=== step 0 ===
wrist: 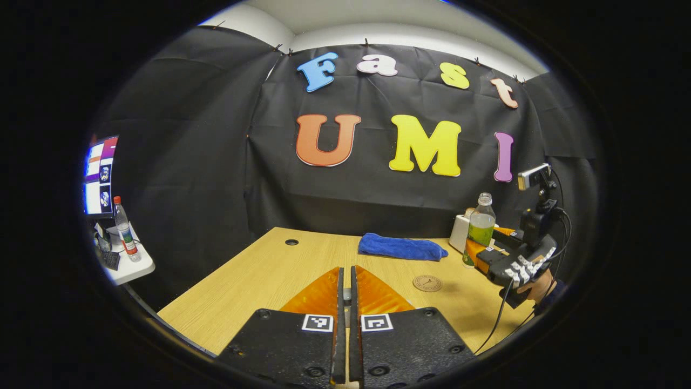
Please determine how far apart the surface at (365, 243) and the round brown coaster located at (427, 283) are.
Around 11.2 inches.

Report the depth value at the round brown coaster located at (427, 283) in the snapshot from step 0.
Around 14.9 inches.

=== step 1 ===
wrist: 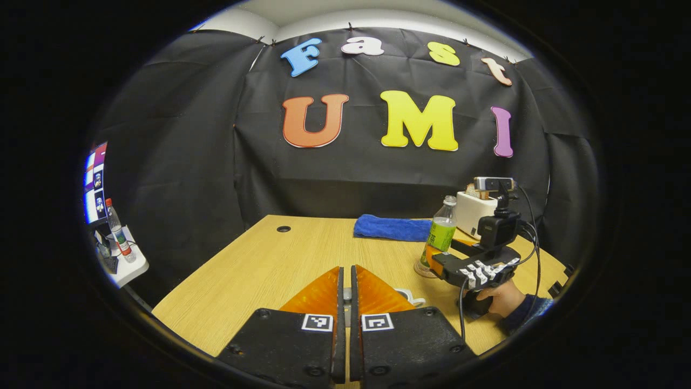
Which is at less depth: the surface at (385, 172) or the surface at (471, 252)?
The surface at (471, 252).

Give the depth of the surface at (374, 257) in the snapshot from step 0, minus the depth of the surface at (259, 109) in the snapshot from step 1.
-4.0 inches.

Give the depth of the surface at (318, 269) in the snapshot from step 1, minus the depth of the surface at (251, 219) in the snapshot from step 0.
-16.4 inches.

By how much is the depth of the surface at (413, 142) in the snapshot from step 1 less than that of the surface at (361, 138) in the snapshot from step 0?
3.9 inches.

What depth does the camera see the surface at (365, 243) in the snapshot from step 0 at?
Around 23.8 inches.

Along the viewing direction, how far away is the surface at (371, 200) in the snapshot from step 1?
Around 26.2 inches.

